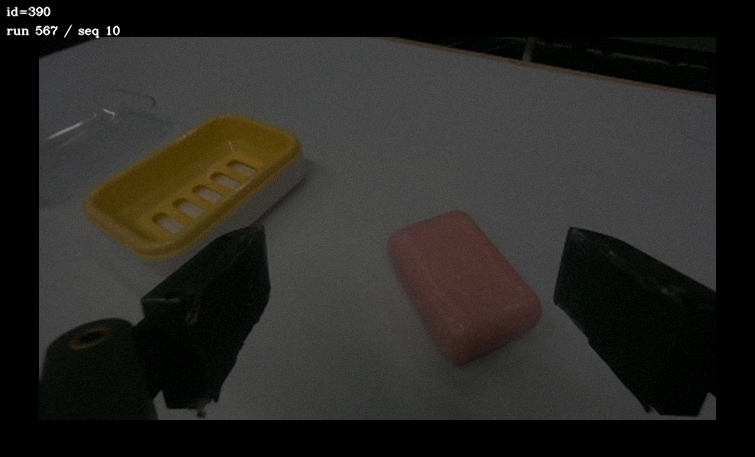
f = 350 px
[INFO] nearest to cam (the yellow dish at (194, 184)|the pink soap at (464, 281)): the pink soap
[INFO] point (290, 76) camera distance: 16.0 in
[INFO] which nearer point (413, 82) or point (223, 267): point (223, 267)
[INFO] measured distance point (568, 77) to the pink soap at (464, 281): 12.6 in
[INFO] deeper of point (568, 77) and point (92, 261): point (568, 77)
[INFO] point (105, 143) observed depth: 13.0 in
